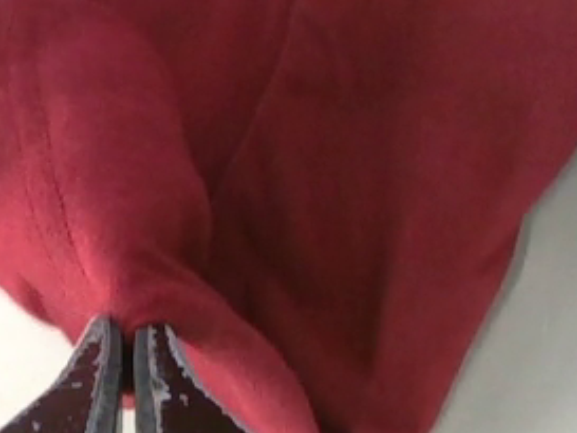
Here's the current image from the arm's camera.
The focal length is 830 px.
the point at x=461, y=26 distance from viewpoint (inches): 9.0
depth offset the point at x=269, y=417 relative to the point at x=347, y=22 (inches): -2.2
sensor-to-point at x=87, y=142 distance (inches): 6.9
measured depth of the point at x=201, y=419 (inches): 3.7
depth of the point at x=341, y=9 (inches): 9.6
